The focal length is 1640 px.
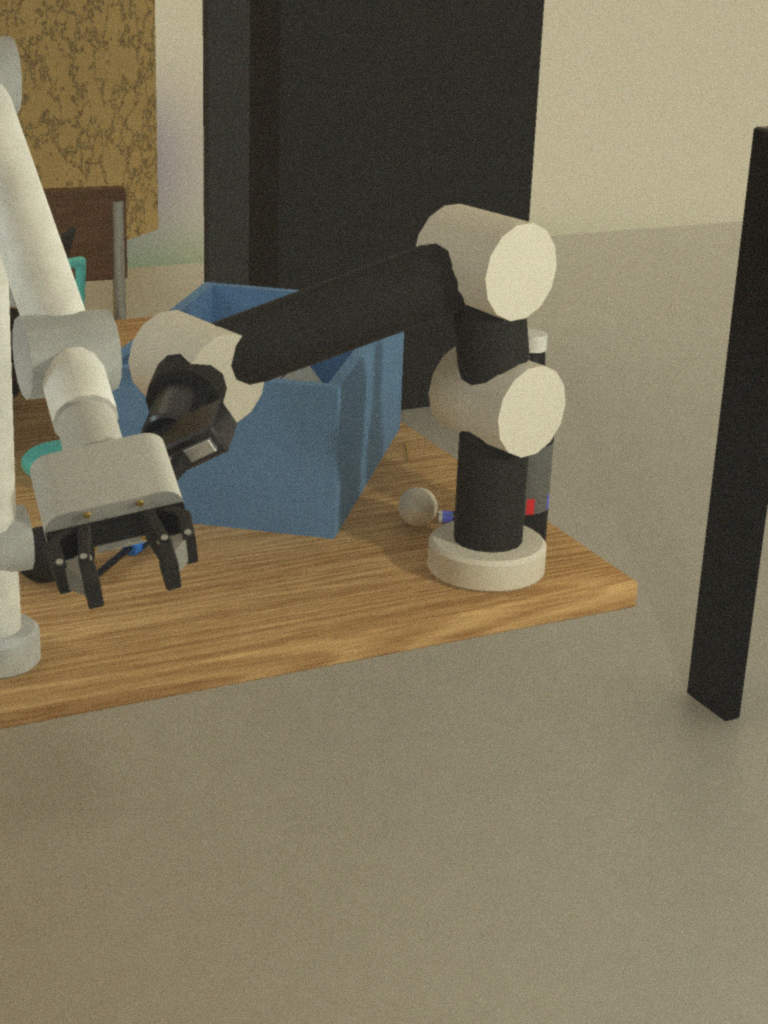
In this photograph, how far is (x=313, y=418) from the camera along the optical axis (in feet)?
5.651

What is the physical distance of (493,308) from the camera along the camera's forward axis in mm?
1522

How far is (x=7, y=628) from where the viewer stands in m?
1.448

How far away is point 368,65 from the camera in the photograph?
4.485 metres

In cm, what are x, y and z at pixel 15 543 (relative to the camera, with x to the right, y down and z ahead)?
(-31.7, 2.7, 141.5)

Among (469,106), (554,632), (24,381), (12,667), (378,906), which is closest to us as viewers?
(24,381)

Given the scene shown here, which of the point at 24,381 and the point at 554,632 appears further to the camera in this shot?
the point at 554,632

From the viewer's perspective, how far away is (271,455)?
1.747m

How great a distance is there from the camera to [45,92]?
20.152 ft

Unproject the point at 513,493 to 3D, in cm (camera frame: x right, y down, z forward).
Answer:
(13.0, -1.9, 164.5)

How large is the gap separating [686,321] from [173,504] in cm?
513.1

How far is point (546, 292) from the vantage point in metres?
1.562

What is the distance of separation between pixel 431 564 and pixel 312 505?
15.8cm

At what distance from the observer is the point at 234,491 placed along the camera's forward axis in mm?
1771

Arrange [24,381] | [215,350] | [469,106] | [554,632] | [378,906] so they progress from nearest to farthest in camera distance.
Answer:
[24,381] → [215,350] → [378,906] → [554,632] → [469,106]

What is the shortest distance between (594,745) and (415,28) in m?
2.273

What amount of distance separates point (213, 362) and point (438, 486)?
1.487 feet

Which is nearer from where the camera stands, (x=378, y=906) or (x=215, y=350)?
(x=215, y=350)

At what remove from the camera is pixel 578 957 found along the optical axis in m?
2.516

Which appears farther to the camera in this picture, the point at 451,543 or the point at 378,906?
the point at 378,906

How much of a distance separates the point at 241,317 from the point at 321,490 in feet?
0.828

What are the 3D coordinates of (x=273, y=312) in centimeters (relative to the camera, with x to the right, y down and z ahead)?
(-10.5, -19.0, 156.1)

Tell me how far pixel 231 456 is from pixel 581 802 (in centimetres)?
140.3
